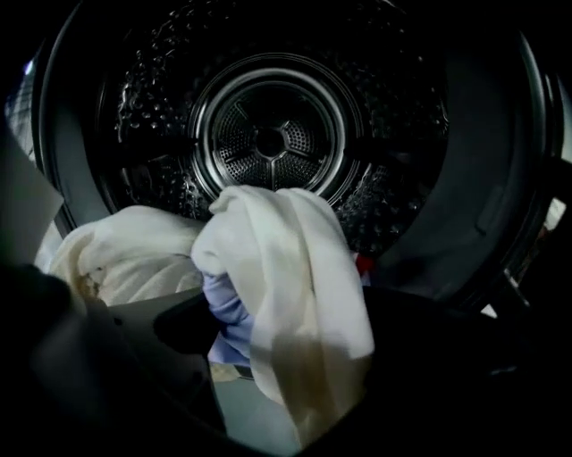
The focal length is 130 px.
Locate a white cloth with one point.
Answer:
(294, 267)

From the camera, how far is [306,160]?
42.3 centimetres

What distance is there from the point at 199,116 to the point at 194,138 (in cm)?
7.7

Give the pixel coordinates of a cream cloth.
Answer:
(124,253)

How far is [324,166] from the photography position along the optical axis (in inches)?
16.30

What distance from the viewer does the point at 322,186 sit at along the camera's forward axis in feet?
1.399

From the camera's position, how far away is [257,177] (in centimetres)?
46.0

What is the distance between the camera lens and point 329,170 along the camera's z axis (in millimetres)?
406

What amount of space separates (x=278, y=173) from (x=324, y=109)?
0.839 ft

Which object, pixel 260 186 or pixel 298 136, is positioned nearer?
pixel 298 136

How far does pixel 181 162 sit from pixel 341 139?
0.513 m

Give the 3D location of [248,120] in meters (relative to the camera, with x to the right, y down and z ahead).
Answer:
(-0.134, -0.341, 0.371)

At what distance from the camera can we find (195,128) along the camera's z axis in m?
0.340

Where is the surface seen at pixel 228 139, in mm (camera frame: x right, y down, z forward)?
(-208, -289, 399)

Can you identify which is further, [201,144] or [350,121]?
[201,144]

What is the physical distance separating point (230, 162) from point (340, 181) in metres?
0.385

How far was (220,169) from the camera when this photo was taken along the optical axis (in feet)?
1.450

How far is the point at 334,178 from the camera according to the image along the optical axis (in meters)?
0.404
